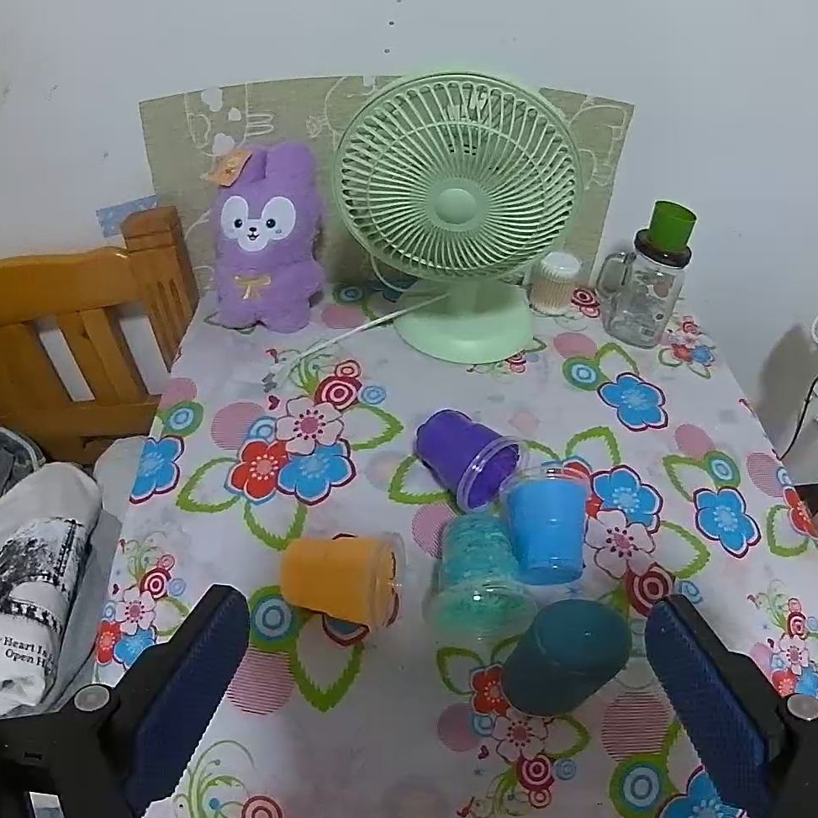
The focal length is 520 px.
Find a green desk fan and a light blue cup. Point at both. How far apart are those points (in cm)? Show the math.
Green desk fan: pixel (455, 176), depth ≈ 37.9 cm
Light blue cup: pixel (544, 499), depth ≈ 40.0 cm
Difference in the image plane ≈ 27.0 cm
Depth difference = 40.0 − 37.9 = 2.1 cm
Straight-line distance = √(difference in the image plane² + depth difference²) = √(27.0² + 2.1²) = 27.1 cm
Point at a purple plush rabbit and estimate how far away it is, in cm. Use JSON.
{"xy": [268, 219], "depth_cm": 51.8}
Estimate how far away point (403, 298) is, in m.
0.64
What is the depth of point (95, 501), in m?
0.61
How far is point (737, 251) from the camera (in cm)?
69.0
